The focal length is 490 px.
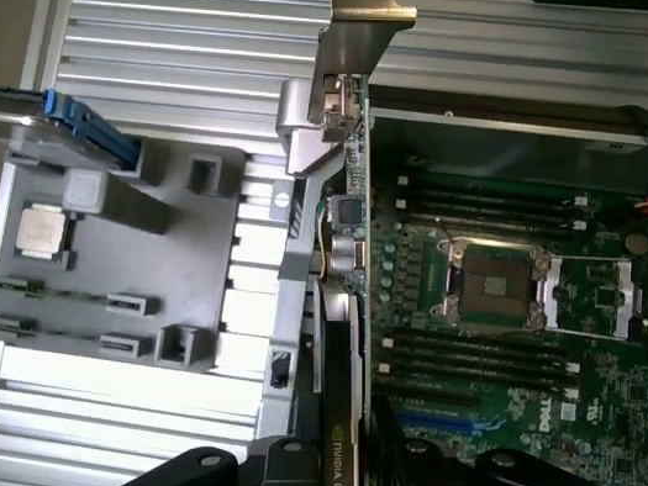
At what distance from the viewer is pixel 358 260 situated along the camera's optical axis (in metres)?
0.134

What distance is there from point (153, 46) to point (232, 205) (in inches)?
7.23

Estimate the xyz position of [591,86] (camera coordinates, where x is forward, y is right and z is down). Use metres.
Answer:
(0.452, 0.249, -0.145)

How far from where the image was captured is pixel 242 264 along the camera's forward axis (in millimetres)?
449

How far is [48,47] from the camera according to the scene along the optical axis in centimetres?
47.1

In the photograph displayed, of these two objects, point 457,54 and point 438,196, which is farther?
point 457,54

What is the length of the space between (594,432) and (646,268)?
0.467ft

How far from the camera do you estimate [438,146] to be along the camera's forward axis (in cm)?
34.4

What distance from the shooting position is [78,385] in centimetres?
44.3

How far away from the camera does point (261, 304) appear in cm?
44.4

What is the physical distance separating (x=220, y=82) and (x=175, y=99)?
0.047 metres

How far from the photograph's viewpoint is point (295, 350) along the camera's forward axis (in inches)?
10.56

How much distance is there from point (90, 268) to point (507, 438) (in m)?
0.393

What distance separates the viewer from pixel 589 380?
40.7 centimetres

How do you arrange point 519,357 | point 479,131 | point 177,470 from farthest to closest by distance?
point 519,357 > point 479,131 > point 177,470

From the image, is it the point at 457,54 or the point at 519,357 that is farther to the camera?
the point at 457,54

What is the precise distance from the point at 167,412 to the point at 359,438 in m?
0.362

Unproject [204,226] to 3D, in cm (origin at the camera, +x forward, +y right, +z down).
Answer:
(44.5, -11.1, -1.5)

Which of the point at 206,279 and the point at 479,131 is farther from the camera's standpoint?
the point at 206,279

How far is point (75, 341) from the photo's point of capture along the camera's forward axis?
0.426 metres

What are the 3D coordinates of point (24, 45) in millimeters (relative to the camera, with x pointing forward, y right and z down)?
(1412, -911, -602)

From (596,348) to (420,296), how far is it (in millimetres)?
150

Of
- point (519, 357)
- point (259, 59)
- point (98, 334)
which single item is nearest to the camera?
point (519, 357)
